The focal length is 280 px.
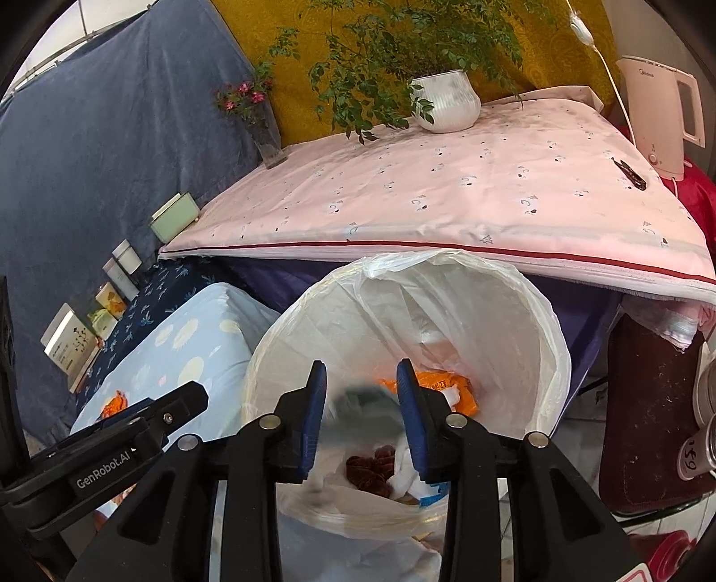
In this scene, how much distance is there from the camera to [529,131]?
1.243ft

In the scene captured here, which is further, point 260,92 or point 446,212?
point 260,92

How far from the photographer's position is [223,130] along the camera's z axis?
0.928m

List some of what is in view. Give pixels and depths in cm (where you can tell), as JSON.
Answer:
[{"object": "kettle", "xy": [662, 117]}, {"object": "clear liner", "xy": [448, 305]}, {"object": "dark red scrap", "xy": [372, 470]}, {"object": "black clip", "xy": [631, 175]}, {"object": "orange wrapper", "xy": [447, 382], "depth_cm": 33.5}]

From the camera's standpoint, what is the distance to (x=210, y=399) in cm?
25.0

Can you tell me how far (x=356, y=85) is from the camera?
1.471 ft

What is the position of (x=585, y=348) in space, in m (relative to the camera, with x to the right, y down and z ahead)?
(0.423, 0.089, 0.387)

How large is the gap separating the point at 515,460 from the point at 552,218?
224 millimetres

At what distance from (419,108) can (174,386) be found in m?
0.650

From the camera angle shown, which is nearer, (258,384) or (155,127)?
(258,384)

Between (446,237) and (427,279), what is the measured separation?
0.154 ft

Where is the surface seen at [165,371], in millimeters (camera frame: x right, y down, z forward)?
(-284, 103, 324)

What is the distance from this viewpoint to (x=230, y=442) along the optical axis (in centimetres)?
7.1

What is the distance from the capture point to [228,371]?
274mm

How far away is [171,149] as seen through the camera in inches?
31.56

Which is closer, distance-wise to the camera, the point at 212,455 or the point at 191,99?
the point at 212,455

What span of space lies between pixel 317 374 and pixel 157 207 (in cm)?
115.5

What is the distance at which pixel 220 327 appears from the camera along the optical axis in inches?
13.54
